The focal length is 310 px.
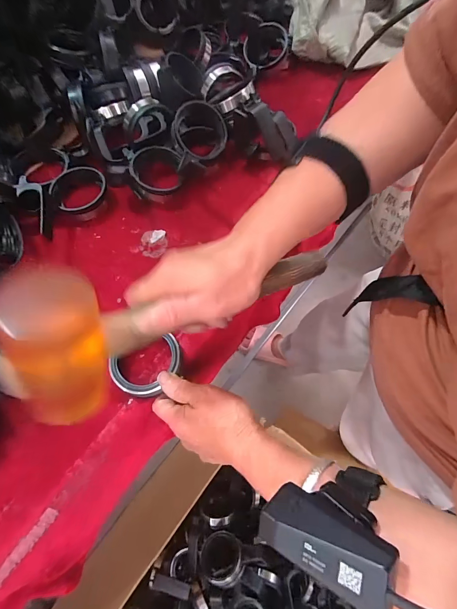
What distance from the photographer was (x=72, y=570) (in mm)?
374

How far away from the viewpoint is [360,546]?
16.2 cm

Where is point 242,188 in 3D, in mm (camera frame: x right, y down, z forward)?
(19, -160, 431)

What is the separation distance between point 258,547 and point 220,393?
1.459 feet

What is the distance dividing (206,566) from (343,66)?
0.89 meters

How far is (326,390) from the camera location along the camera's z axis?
1.03 metres

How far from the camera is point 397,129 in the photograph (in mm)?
215

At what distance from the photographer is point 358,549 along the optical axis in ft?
0.53

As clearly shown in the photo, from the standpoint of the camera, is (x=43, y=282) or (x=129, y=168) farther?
(x=129, y=168)

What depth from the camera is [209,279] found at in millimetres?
220

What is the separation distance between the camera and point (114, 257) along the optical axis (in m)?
0.38

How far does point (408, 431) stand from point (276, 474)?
117 millimetres

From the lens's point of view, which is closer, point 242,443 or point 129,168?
point 242,443

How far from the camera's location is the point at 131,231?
0.40m

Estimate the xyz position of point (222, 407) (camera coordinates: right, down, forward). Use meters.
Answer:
(-0.006, 0.090, 0.272)

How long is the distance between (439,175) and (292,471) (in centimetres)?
21.8

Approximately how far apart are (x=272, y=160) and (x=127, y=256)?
0.788 ft

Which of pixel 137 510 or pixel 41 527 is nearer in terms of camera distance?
pixel 41 527

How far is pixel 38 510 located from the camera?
27.4 cm

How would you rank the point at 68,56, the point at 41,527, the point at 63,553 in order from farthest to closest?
1. the point at 68,56
2. the point at 63,553
3. the point at 41,527

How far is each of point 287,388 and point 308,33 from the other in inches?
34.94

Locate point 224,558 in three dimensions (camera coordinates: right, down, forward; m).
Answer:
(-0.007, 0.450, 0.553)

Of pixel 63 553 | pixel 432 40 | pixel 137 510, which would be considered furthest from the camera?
pixel 137 510
